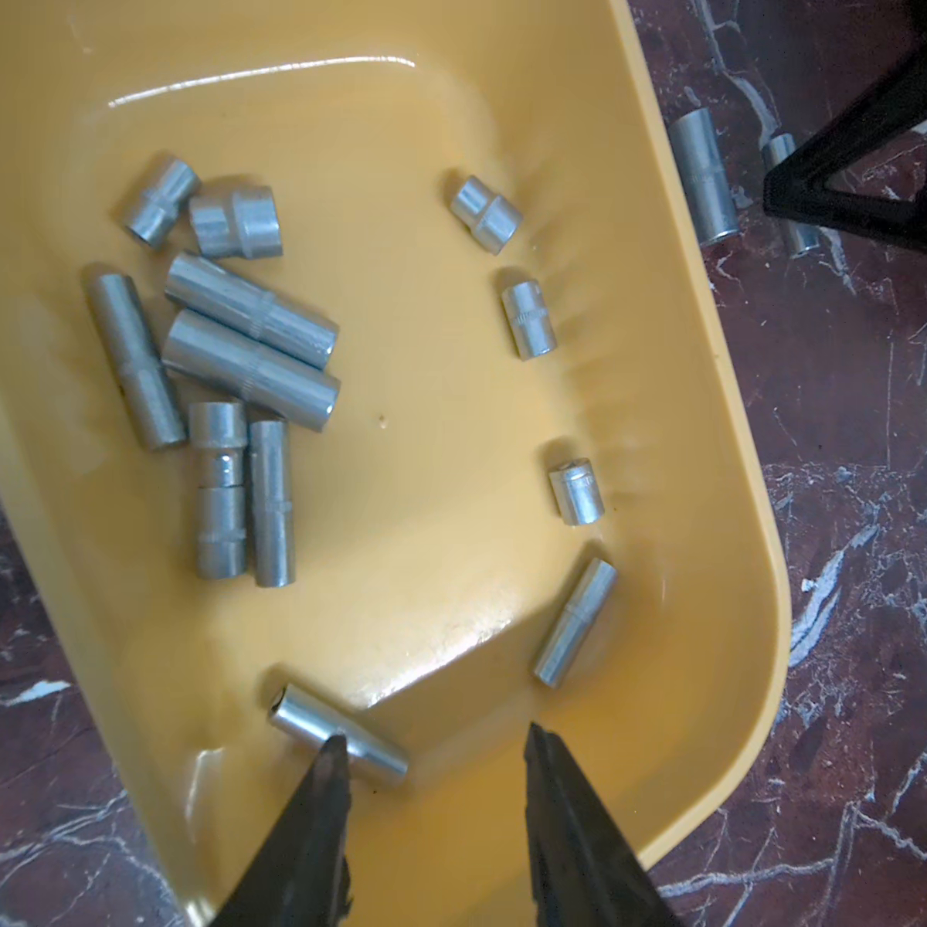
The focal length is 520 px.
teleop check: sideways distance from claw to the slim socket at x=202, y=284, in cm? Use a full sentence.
Measured left/right from the fingertips, the slim socket at x=202, y=284 sits 6.6 cm to the left.

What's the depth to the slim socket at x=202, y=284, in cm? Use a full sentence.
The camera is separated from the slim socket at x=202, y=284 by 14.5 cm.

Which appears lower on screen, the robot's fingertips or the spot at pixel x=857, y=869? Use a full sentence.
The spot at pixel x=857, y=869 is lower in the 2D image.

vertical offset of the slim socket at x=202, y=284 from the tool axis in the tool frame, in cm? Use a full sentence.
For the arm to point straight at the slim socket at x=202, y=284, its up/down shift in the gripper's frame is 6.4 cm up.

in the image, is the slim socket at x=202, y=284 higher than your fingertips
Yes.

